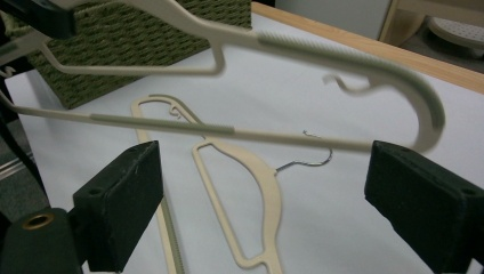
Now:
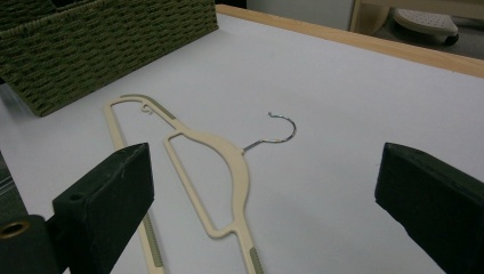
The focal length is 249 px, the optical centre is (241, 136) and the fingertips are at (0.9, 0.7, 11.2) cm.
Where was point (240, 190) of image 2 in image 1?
[271, 215]
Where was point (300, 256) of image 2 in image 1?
out of view
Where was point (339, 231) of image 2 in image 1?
out of view
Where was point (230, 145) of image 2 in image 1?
[261, 163]
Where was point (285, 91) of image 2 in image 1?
[321, 109]
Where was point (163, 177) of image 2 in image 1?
[191, 190]
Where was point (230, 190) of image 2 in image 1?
[260, 214]
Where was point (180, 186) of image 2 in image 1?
[208, 203]
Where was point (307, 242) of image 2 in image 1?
out of view
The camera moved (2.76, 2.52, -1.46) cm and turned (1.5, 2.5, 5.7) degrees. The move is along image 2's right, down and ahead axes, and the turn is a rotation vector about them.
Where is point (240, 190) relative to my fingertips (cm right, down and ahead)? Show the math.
Same point in image 1: (271, 215)
Lens distortion: small
With the camera's turn undone = (271, 215) rotated by (-1.5, -2.5, -5.7) degrees = (268, 219)
Parallax in y = 219 - 190 = 29 px
Pixels from centre = 219 - 136 = 83 px
Depth = (focal length × move down - pixels from centre × move ahead) / parallax = (249 × 2.52 - 83 × (-1.46)) / 29 = (627.48 - (-121.18)) / 29 = 748.66 / 29 = 25.8 cm
Right of the camera = (x - centre x) × depth / focal length = (240 - 241) × 25.8 / 249 = -0.1 cm
Down from the camera = (y - centre y) × depth / focal length = (190 - 136) × 25.8 / 249 = 5.6 cm
Offset = (right, down, depth) - fingertips = (-0.1, 5.6, 25.8) - (0.9, 0.7, 11.2) = (-1.0, 4.9, 14.6) cm
Is that point where the fingertips would close? no
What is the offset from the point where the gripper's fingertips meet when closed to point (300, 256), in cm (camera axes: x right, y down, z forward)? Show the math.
Same point in image 1: out of view, so can't triangulate
Depth by eye ≈ 20.1 cm
Right of the camera = (x - centre x) × depth / focal length = (300 - 241) × 20.1 / 249 = 4.8 cm
Down from the camera = (y - centre y) × depth / focal length = (256 - 136) × 20.1 / 249 = 9.7 cm
Offset = (right, down, depth) - fingertips = (4.8, 9.7, 20.1) - (0.9, 0.7, 11.2) = (3.9, 9.0, 8.9) cm
Is that point where the fingertips would close? no
